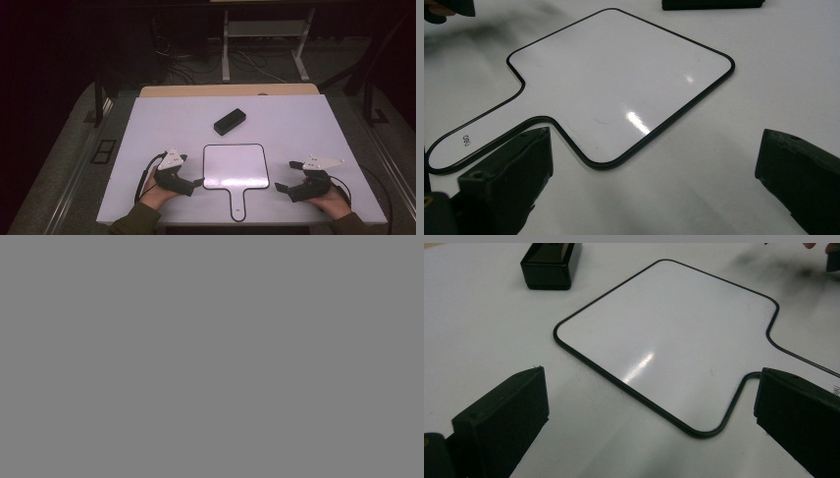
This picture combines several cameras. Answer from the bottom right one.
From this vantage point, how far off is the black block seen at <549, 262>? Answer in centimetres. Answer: about 22.2 cm
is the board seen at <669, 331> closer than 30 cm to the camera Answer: yes
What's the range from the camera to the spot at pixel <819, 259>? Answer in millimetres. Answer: about 337 mm
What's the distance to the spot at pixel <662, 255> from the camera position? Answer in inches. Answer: about 12.4 in
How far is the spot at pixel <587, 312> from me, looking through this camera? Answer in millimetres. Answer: about 214 mm
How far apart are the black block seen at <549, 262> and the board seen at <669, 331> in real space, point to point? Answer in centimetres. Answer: about 14.6 cm
